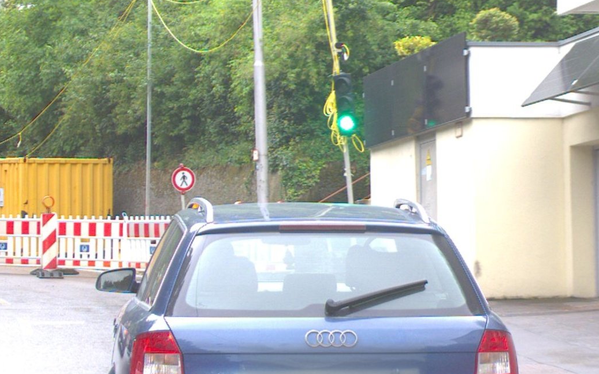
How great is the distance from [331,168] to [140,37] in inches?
365

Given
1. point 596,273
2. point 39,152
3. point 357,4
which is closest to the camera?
point 596,273

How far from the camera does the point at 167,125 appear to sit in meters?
42.6

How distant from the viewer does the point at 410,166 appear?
98.3ft

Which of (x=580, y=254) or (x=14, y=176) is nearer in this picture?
(x=580, y=254)

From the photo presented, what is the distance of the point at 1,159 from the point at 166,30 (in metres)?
13.9

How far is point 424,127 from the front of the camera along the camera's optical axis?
2872 cm

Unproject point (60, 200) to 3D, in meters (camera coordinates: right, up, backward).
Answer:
(-4.33, -0.25, -36.05)

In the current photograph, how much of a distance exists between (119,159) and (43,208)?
212 centimetres

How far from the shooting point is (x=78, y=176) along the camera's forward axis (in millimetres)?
44234

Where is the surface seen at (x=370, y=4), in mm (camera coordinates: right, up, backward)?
(1301, 3323, -36254)

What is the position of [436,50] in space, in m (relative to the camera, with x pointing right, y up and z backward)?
(2.13, 2.11, -30.63)

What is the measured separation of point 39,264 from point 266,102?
17.6 ft

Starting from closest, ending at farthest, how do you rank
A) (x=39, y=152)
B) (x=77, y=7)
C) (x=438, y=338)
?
(x=438, y=338)
(x=77, y=7)
(x=39, y=152)

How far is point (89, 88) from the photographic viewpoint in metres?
46.0

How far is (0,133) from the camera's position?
176ft

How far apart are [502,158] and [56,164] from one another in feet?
64.2

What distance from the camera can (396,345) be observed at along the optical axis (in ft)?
23.6

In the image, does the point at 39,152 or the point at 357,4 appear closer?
the point at 357,4

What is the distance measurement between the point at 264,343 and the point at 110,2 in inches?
1643

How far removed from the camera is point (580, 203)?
26297 millimetres

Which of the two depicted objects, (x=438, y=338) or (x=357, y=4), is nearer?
(x=438, y=338)

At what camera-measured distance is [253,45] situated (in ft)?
128
